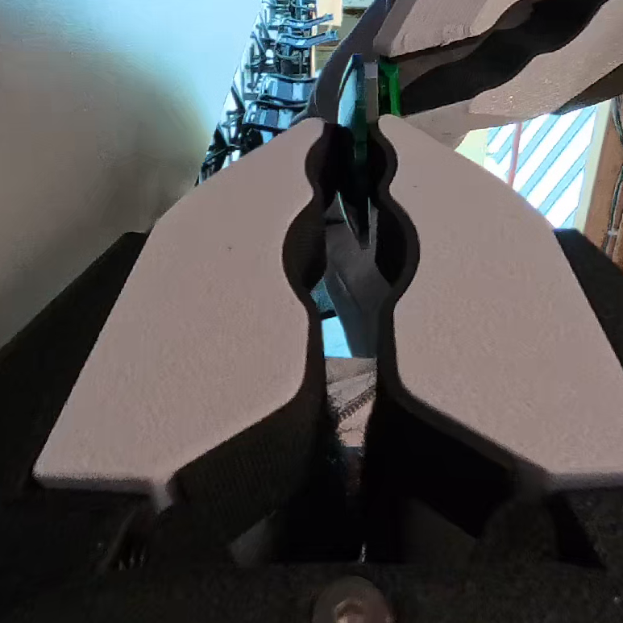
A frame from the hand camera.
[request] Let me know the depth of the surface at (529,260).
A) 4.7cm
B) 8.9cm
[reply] B) 8.9cm
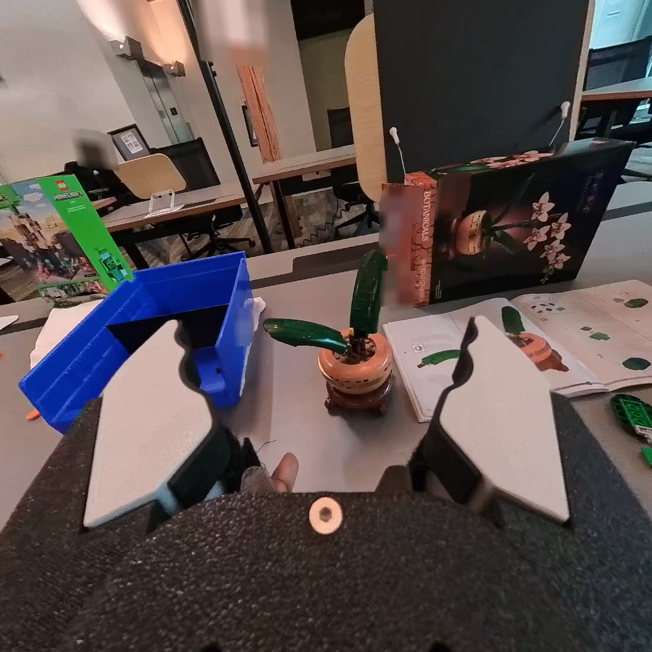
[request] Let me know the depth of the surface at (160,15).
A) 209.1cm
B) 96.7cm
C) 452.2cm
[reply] C) 452.2cm
